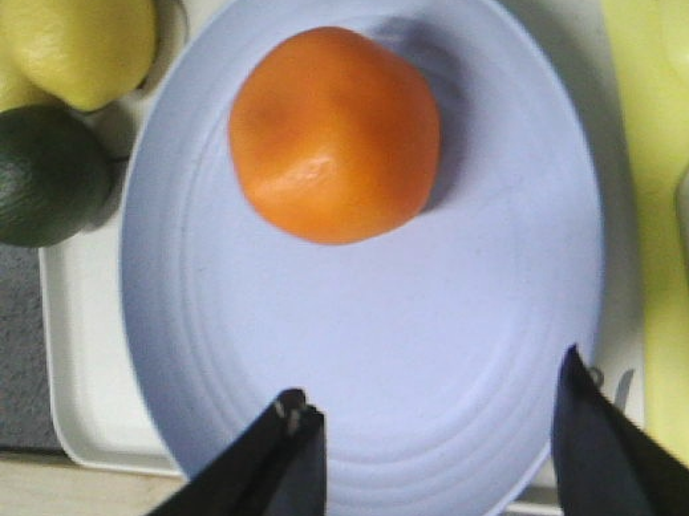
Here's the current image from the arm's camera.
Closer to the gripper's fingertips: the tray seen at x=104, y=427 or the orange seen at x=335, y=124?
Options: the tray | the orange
the orange
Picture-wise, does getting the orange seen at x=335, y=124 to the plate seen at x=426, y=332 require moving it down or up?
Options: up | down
down
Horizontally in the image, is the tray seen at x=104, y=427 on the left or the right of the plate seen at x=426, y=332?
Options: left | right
left
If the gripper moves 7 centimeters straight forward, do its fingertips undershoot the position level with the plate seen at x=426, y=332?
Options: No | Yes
Yes
